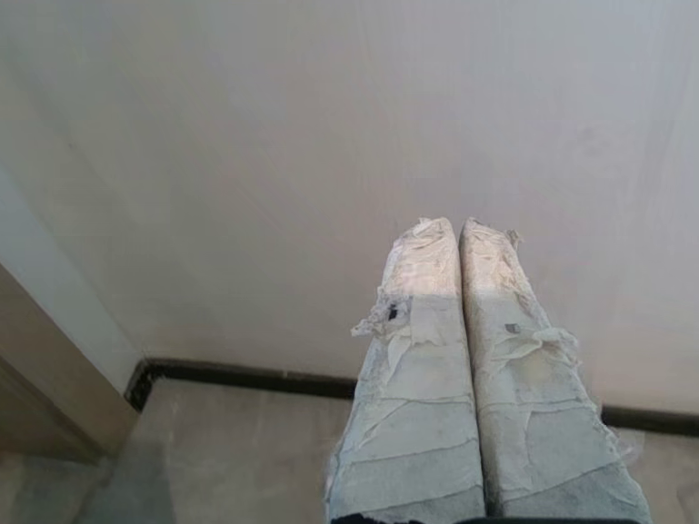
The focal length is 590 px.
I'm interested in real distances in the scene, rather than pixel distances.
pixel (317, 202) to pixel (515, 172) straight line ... 193 millimeters
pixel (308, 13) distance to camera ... 431 millimeters
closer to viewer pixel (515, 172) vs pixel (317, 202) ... pixel (515, 172)
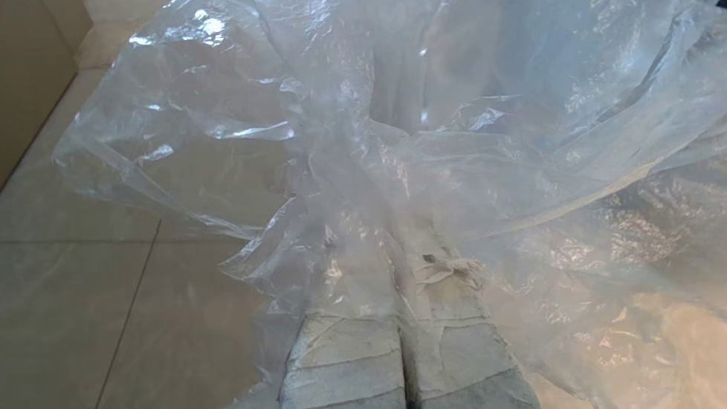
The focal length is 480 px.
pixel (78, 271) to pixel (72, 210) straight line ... 171 millimeters
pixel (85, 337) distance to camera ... 805 millimeters
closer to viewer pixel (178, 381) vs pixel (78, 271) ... pixel (178, 381)
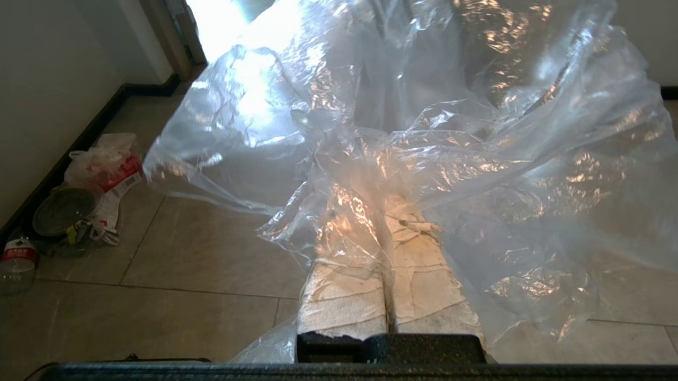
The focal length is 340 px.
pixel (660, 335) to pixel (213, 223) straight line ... 1047 millimeters
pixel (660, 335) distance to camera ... 686 millimeters
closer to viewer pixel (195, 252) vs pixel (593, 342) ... pixel (593, 342)
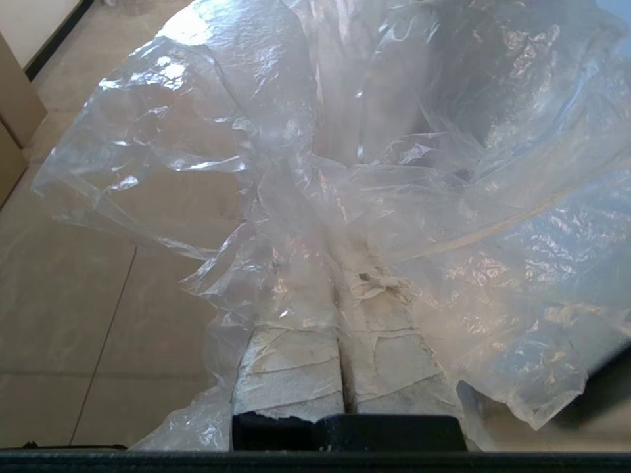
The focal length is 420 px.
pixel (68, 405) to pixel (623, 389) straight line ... 857 millimeters
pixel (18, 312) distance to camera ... 851 millimeters
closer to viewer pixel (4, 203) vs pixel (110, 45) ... pixel (4, 203)
